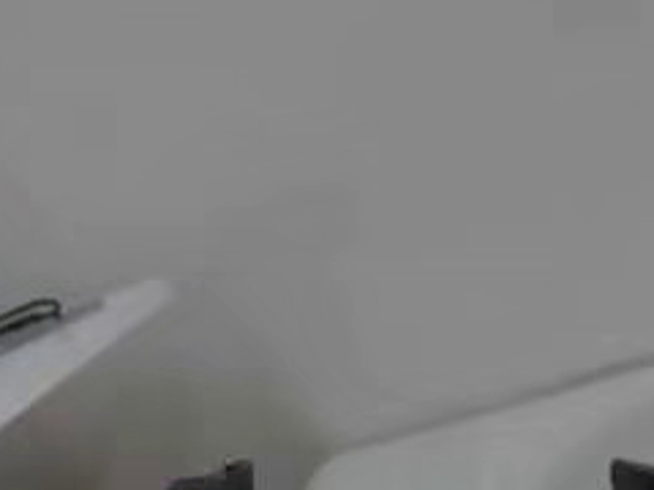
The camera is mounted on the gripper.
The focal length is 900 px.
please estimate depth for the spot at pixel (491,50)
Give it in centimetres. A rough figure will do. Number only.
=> 72
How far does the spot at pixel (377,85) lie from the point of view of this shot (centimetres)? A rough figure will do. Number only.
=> 75
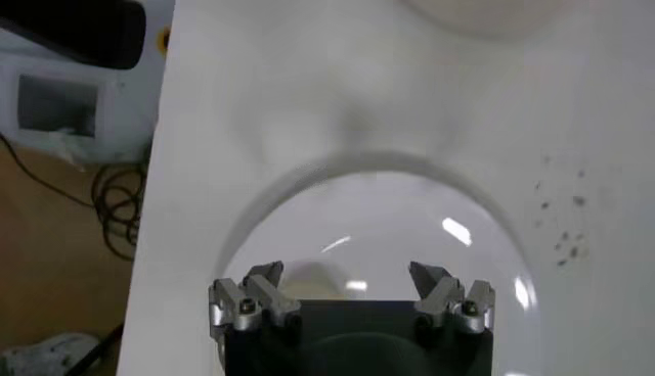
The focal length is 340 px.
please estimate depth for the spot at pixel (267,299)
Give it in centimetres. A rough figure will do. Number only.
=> 16
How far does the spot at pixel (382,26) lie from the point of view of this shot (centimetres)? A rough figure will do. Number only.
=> 35
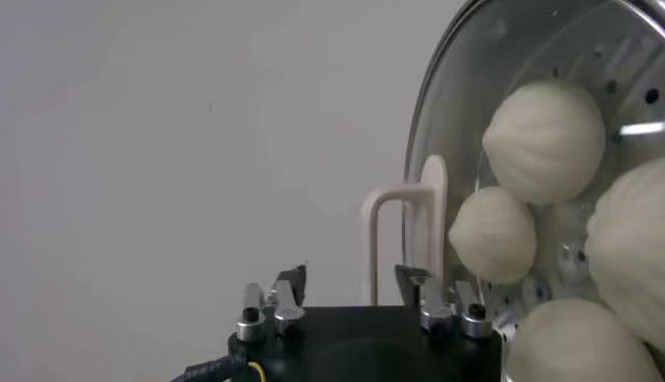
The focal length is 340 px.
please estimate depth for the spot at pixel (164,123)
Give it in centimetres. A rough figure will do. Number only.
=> 50
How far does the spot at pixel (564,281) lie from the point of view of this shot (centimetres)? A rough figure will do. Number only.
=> 23
